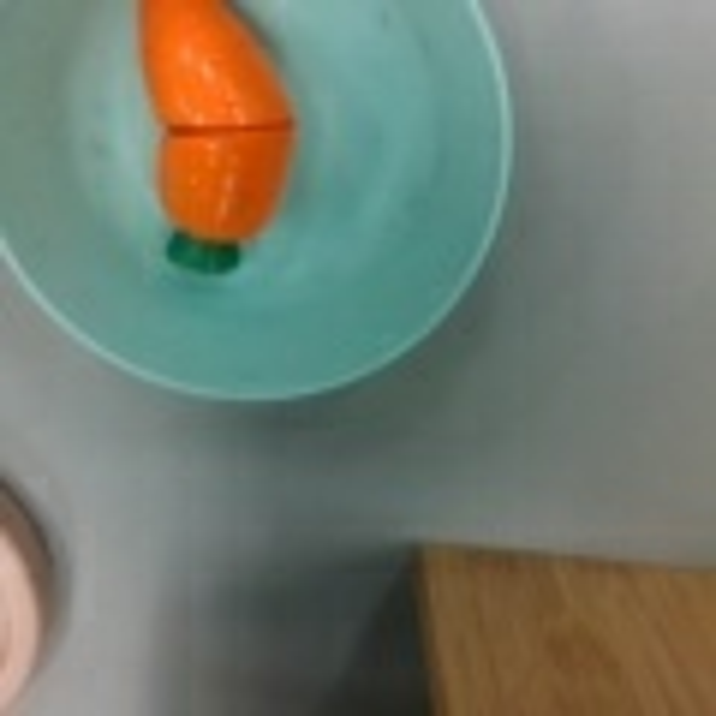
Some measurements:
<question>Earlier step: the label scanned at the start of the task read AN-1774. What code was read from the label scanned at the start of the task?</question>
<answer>AN-1774</answer>
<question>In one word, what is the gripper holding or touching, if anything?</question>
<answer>Nothing</answer>
<question>Straight-line distance, the point at (337,396) to the point at pixel (343,223), in millimeters?</question>
<answer>Estimated: 60 millimeters.</answer>
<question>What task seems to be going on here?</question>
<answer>It looks like toy food is being placed into or taken out of a container.</answer>
<question>Quick check: how far is the point at pixel (569,635) from the point at (271,337), in millimeters?</question>
<answer>The distance is about 135 millimeters.</answer>
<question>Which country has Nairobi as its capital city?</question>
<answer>Nairobi is the capital of Kenya.</answer>
<question>Are the camera and the point at (331,80) less than 500 millimeters apart? Answer yes or no.</question>
<answer>yes</answer>
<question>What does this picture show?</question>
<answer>A toy carrot sits in a teal bowl on a grey surface, with a wooden object and the edge of a pink item also in view.</answer>
